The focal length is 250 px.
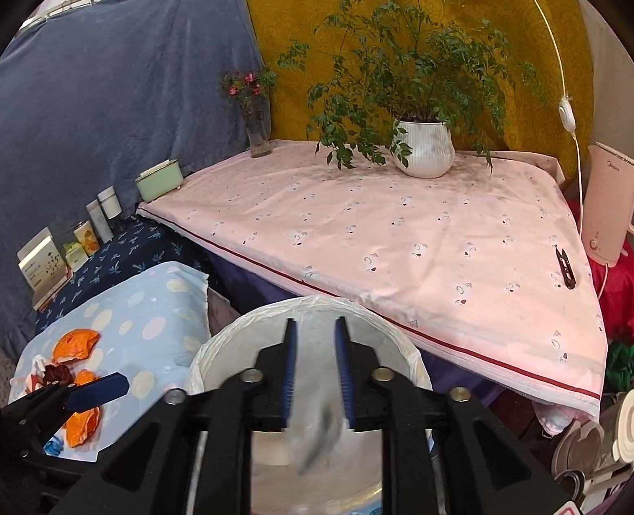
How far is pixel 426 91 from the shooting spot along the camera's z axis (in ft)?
1.195

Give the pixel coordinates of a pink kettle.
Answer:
[611,210]

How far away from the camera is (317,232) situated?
1.328 feet

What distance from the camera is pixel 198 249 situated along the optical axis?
2.833 ft

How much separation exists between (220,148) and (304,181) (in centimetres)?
72.9

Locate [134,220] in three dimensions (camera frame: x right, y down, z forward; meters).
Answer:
(-0.819, -0.172, 0.919)

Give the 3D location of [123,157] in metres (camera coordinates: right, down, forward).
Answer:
(-0.813, -0.428, 0.780)

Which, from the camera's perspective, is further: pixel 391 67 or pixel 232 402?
pixel 391 67

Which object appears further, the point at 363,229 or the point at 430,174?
the point at 430,174

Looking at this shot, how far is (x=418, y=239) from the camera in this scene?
0.349 m

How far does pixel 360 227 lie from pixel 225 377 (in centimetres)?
29.7

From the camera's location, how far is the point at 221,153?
111.6 centimetres

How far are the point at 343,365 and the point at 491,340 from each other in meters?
0.197

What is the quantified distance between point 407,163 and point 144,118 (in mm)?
1037

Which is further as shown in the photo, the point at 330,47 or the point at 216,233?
the point at 330,47

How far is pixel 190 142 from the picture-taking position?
978 mm

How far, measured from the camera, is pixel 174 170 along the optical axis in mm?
838

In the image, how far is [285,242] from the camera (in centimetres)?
38.8
